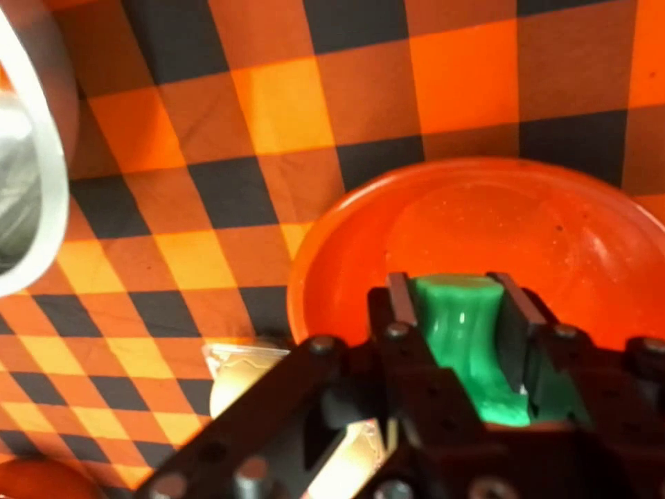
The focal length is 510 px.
### Which one is less deep in the scene, the surface at <79, 408> or the surface at <409, 262>? Use a full sentence.
Comparing the surface at <79, 408> and the surface at <409, 262>, the smaller distance from the camera belongs to the surface at <409, 262>.

### The surface at <300, 379> is how far from the camera? Use a full sentence.
From the viewpoint of this photo, the surface at <300, 379> is 10.7 cm away.

### From where the camera sits, does the surface at <330, 154> lie nearer than the surface at <327, 408>?
no

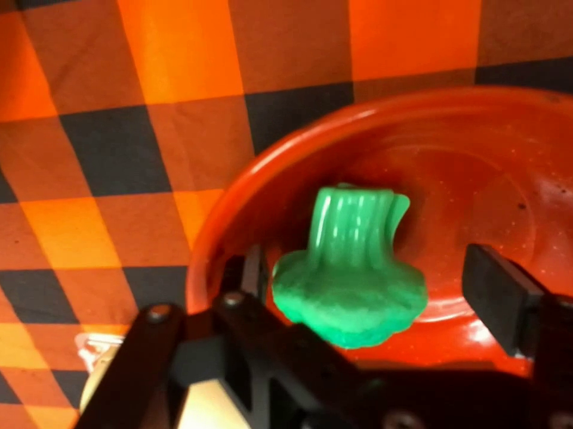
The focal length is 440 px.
### Which one is less deep in the scene, the surface at <455, 246> or the surface at <146, 311>? Use a full sentence.
Comparing the surface at <455, 246> and the surface at <146, 311>, the smaller distance from the camera belongs to the surface at <146, 311>.

### The surface at <362, 168> is how far from the camera? Use a full sentence.
From the viewpoint of this photo, the surface at <362, 168> is 16.6 cm away.

### From where the camera sits, does the surface at <305, 255> lie nearer than the surface at <345, 394>?
no

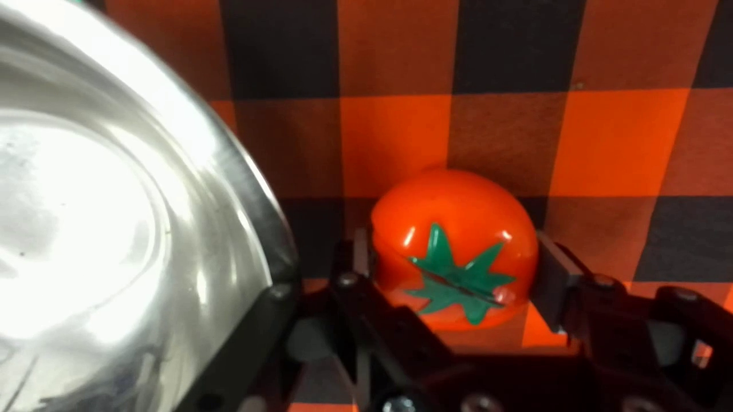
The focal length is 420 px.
### Which one is less deep in the scene, the surface at <682, 313> or the surface at <429, 122>? Use a full sentence.
Comparing the surface at <682, 313> and the surface at <429, 122>, the smaller distance from the camera belongs to the surface at <682, 313>.

### The surface at <389, 105> is how far from the camera? Use a full sentence.
From the viewpoint of this photo, the surface at <389, 105> is 15.8 cm away.

### From where the camera sits, does the surface at <428, 190> lie nearer than the surface at <224, 380>?
no

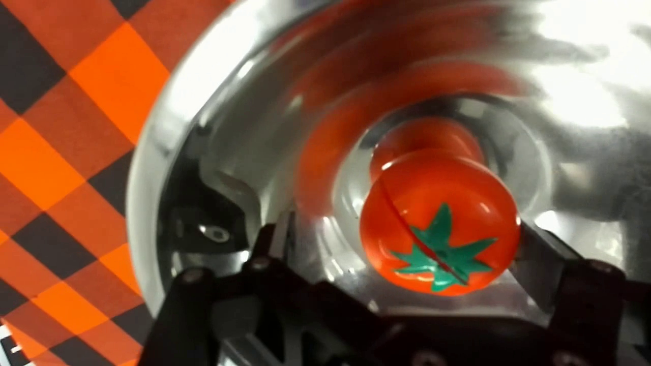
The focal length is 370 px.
### Which one is less deep in the scene, the surface at <441, 325> or the surface at <39, 341>? Use a full sentence.
Comparing the surface at <441, 325> and the surface at <39, 341>, the smaller distance from the camera belongs to the surface at <441, 325>.

### The surface at <525, 225> is how far from the camera? Use a full sentence.
From the viewpoint of this photo, the surface at <525, 225> is 14.2 cm away.

### From where the camera sits, does the surface at <173, 27> lie nearer than the surface at <100, 332>?
yes

